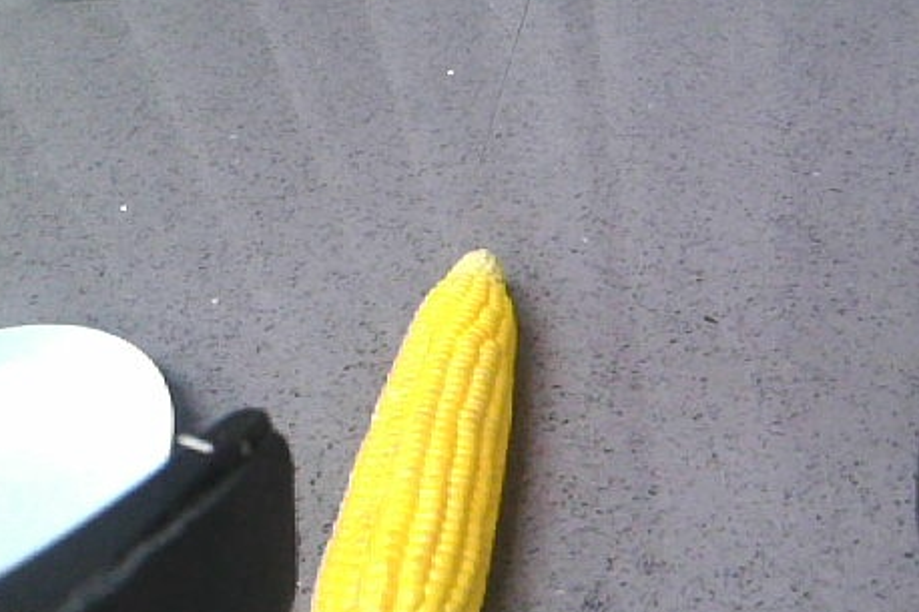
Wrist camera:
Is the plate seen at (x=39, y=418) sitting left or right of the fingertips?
Left.
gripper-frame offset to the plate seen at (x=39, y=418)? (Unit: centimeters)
Left: 23.4 cm, down: 15.8 cm, forward: 25.5 cm.
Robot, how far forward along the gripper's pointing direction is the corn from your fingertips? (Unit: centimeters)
16.7 cm.
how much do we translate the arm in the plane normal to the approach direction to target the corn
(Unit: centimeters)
Left: 5.8 cm, down: 12.2 cm.
